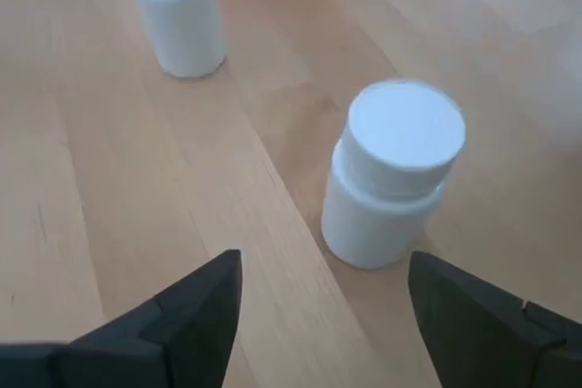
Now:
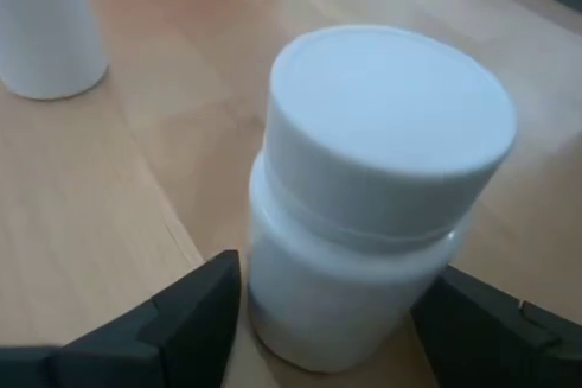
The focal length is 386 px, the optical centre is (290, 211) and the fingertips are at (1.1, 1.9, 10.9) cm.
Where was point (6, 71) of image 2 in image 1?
[163, 57]
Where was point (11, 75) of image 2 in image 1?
[166, 60]
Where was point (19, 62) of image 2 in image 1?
[174, 54]
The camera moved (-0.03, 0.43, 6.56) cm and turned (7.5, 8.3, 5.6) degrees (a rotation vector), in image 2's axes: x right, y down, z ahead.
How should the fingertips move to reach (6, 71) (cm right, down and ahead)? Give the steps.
Same point in image 1: (163, 57)
Lens distortion: small
Corrected for the turn = (163, 57) rotated by (-7.5, -8.3, -5.6) degrees = (92, 121)
Disparity in x = 92 - 6 = 86 px
Pixels from centre = 92 - 290 = -198 px
Depth = (focal length × move right - pixels from centre × move ahead) / disparity = (386 × (-0.03) - (-198) × 6.56) / 86 = (-11.58 - (-1298.88)) / 86 = 1287.3 / 86 = 15.0 cm
Right of the camera ≈ -11.2 cm
Down from the camera ≈ -5.5 cm
From the fingertips = (right, down, depth) - fingertips = (-11.2, -5.5, 15.0) - (1.1, 1.9, 10.9) = (-12.3, -7.4, 4.1) cm
Between the fingers? no
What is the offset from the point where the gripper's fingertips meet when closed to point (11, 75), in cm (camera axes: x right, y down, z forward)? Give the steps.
Same point in image 1: (166, 60)
Lens distortion: small
Corrected for the turn = (166, 60) rotated by (-7.5, -8.3, -5.6) degrees = (95, 124)
Disparity in x = 95 - 11 = 84 px
Pixels from centre = 95 - 290 = -195 px
Depth = (focal length × move right - pixels from centre × move ahead) / disparity = (386 × (-0.03) - (-195) × 6.56) / 84 = (-11.58 - (-1279.2)) / 84 = 1267.62 / 84 = 15.1 cm
Right of the camera ≈ -11.1 cm
Down from the camera ≈ -5.4 cm
From the fingertips = (right, down, depth) - fingertips = (-11.1, -5.4, 15.1) - (1.1, 1.9, 10.9) = (-12.2, -7.3, 4.2) cm
Between the fingers? no
